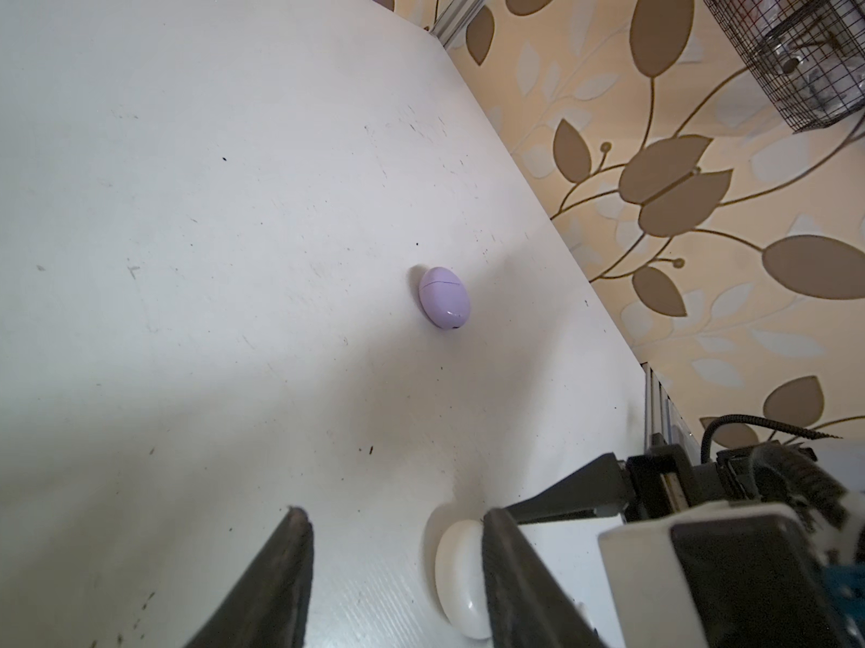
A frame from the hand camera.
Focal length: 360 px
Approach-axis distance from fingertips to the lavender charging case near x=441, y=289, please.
19.8 centimetres.

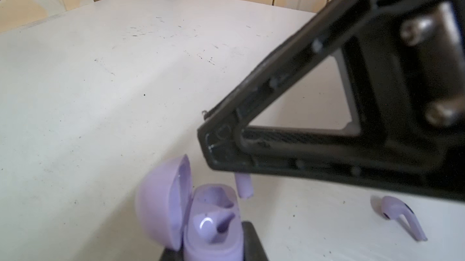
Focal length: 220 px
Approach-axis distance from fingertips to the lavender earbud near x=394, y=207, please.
5.3 centimetres.

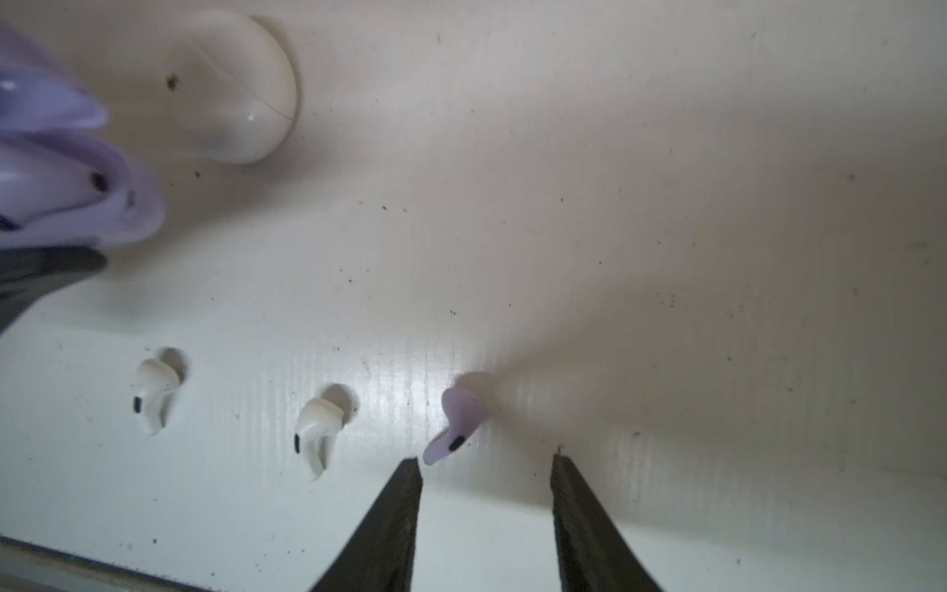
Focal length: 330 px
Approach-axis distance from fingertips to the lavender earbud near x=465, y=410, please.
3.2 centimetres.

